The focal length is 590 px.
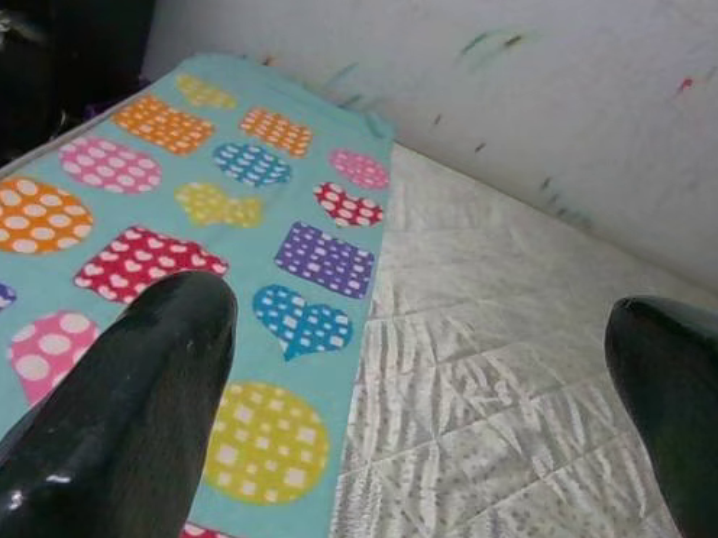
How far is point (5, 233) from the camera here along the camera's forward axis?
0.61 metres

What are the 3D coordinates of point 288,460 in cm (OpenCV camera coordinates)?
(-6.2, 17.1, 52.9)

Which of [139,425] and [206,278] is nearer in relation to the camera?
[139,425]

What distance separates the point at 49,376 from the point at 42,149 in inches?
14.00

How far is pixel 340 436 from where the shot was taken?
22.58 inches

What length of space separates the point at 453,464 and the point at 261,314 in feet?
0.87

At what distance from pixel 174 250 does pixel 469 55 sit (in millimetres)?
811

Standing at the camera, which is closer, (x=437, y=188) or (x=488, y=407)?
(x=488, y=407)

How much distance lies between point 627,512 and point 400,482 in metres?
0.29

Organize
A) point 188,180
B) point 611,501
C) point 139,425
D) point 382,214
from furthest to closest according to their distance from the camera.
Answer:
1. point 382,214
2. point 188,180
3. point 611,501
4. point 139,425

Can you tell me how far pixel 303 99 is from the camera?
121.1cm

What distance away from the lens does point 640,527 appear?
2.087ft

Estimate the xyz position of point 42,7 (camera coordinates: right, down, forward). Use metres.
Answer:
(-0.492, -0.408, 0.949)

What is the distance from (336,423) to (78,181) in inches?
16.85

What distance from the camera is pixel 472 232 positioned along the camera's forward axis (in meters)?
1.09

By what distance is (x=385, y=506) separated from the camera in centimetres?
53.1

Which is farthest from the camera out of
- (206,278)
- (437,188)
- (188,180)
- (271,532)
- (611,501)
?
(437,188)

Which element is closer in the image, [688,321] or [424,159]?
[688,321]

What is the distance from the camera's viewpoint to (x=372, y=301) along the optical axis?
779 mm

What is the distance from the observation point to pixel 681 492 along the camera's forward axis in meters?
0.08

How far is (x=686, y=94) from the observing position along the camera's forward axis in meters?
1.21

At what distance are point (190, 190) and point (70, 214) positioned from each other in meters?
0.17

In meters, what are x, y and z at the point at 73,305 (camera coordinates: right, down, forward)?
(-0.272, 0.035, 0.577)
